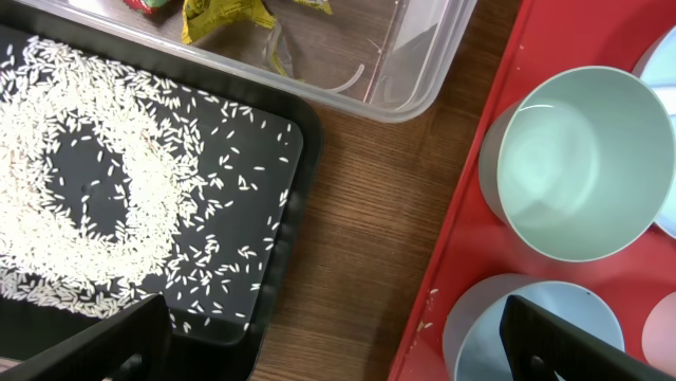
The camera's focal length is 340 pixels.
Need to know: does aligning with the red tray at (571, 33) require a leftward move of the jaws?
No.
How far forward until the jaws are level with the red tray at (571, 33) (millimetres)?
199
